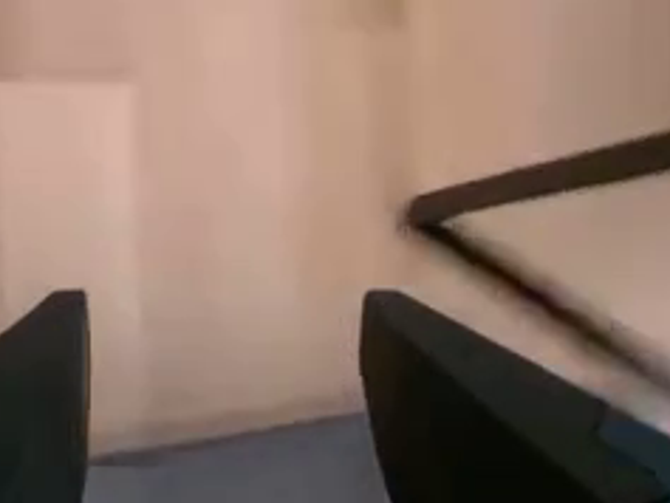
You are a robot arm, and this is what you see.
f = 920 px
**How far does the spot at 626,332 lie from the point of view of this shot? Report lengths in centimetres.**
about 33.1 centimetres

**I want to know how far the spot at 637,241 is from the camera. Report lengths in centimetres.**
about 33.6 centimetres

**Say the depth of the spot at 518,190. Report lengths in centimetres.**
about 24.5 centimetres

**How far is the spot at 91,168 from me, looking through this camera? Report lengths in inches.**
about 10.4 inches

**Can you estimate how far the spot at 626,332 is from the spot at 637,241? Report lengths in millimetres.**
about 31 millimetres

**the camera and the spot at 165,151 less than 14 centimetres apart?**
no

